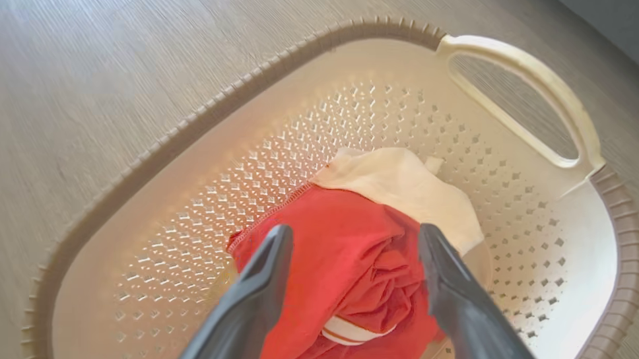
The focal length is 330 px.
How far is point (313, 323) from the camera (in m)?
0.204
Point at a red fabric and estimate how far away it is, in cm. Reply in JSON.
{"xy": [356, 278], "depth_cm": 20.4}
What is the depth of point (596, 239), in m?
0.176
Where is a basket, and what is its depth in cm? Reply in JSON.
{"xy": [362, 90], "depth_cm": 23.2}
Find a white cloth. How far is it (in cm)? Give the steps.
Pixel: (383, 173)
Endpoints: (337, 152), (477, 220)
Size in the image = √((477 − 337)² + (220 − 152)²) = 156 px
Real size ≈ 12.6 cm
Distance = focal length × real size / size in the image = 330 × 12.6 / 156 = 26.7 cm
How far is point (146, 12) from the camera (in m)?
0.412
